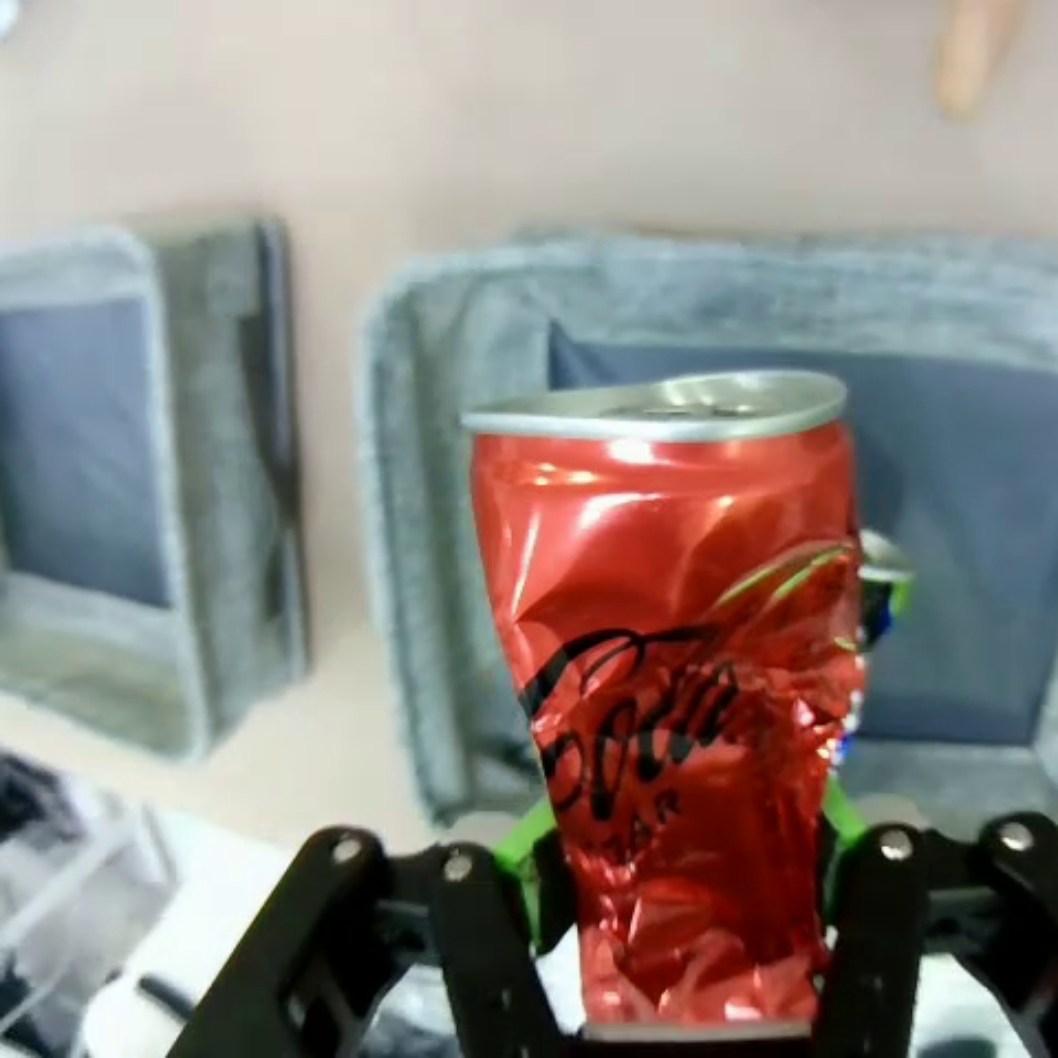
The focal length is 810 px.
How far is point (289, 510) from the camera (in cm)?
33.6
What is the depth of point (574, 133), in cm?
26.9
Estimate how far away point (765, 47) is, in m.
0.245
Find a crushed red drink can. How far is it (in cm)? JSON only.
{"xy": [671, 545], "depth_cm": 9.7}
